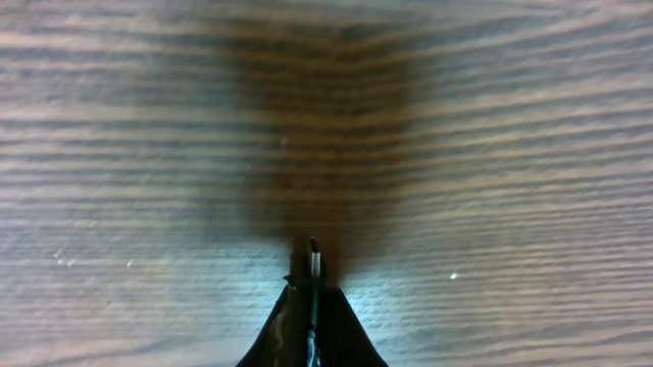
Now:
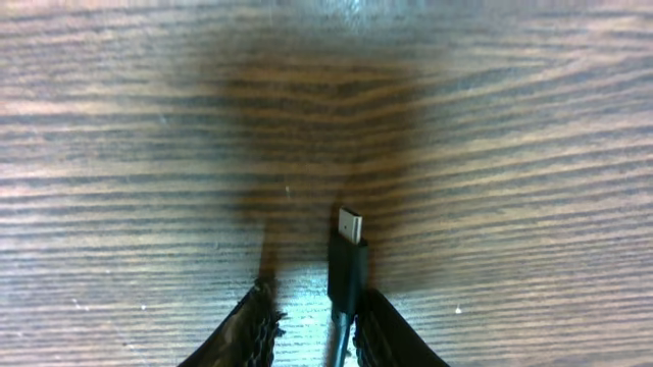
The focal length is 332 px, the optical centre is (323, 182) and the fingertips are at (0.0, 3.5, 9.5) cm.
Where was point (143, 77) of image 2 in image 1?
[130, 11]
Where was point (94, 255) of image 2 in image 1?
[76, 207]
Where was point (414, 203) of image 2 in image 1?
[415, 161]
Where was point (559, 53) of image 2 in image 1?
[578, 2]
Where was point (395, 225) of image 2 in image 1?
[394, 185]
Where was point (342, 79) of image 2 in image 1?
[345, 21]
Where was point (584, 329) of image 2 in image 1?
[577, 298]
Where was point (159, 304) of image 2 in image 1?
[145, 261]
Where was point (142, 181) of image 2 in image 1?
[129, 129]
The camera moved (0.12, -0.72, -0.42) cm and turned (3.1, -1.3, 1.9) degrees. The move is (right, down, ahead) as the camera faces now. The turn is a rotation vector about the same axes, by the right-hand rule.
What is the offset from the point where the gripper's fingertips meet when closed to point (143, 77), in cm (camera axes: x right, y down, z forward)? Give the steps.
Match in image 1: (130, 11)
Lens distortion: small
Without the rotation = (130, 11) rotated by (-3.1, 1.3, -1.9) degrees = (140, 41)
Disparity in y = 41 − 77 = -36 px
Pixels from centre = 41 − 182 = -141 px
Depth = (focal length × move down − pixels from centre × move ahead) ÷ disparity = (332 × (-0.72) − (-141) × (-0.42)) ÷ (-36) = (-239.04 − 59.22) ÷ (-36) = -298.26 ÷ (-36) = 8.3 cm
Right of the camera = (x − centre x) × depth ÷ focal length = (143 − 323) × 8.3 ÷ 332 = -4.5 cm
Down from the camera = (y − centre y) × depth ÷ focal length = (77 − 182) × 8.3 ÷ 332 = -2.6 cm
From the fingertips = (right, down, depth) − fingertips = (-4.5, -2.6, 8.3) − (0.0, 3.5, 9.5) = (-4.5, -6.1, -1.2) cm
If I closed now, would that point be between the fingertips? no
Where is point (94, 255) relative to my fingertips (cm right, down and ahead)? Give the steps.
Match in image 1: (76, 207)
Lens distortion: small
Without the rotation = (76, 207) rotated by (-3.1, 1.3, -1.9) degrees = (87, 233)
Disparity in y = 233 − 255 = -22 px
Pixels from centre = 233 − 182 = 51 px
Depth = (focal length × move down − pixels from centre × move ahead) ÷ disparity = (332 × (-0.72) − 51 × (-0.42)) ÷ (-22) = (-239.04 − (-21.42)) ÷ (-22) = -217.62 ÷ (-22) = 9.9 cm
Right of the camera = (x − centre x) × depth ÷ focal length = (94 − 323) × 9.9 ÷ 332 = -6.8 cm
Down from the camera = (y − centre y) × depth ÷ focal length = (255 − 182) × 9.9 ÷ 332 = 2.2 cm
From the fingertips = (right, down, depth) − fingertips = (-6.8, 2.2, 9.9) − (0.0, 3.5, 9.5) = (-6.8, -1.3, 0.4) cm
If I closed now, would that point be between the fingertips? no
